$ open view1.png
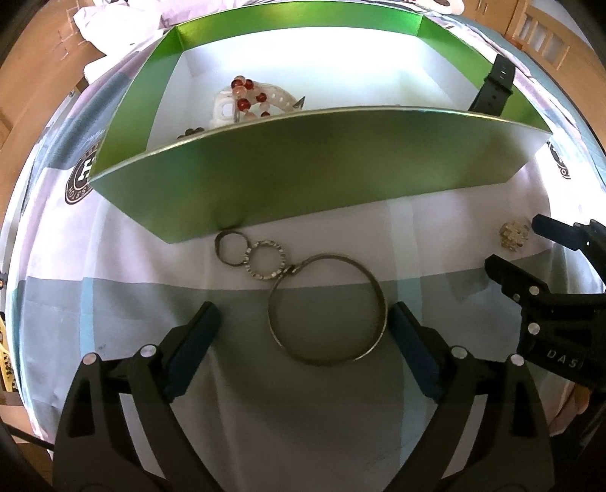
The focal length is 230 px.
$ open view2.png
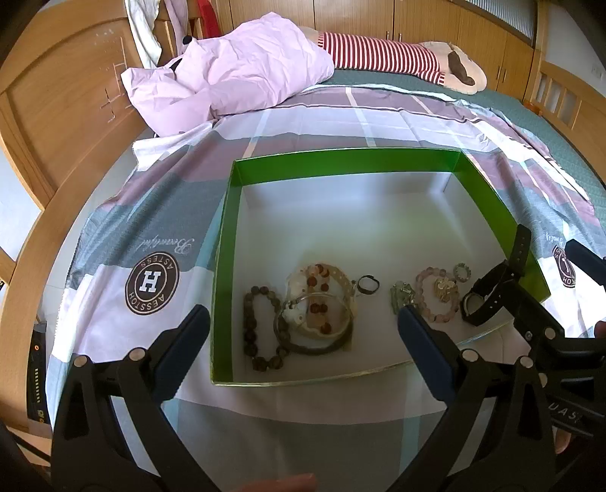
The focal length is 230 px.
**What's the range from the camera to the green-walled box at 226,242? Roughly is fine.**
0.18 m

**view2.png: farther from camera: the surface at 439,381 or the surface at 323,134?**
the surface at 323,134

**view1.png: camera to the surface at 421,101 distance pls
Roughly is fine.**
0.17 m

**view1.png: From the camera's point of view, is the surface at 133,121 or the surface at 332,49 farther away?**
the surface at 332,49

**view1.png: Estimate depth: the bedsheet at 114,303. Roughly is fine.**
0.11 m

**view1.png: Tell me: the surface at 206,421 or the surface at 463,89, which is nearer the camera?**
the surface at 206,421

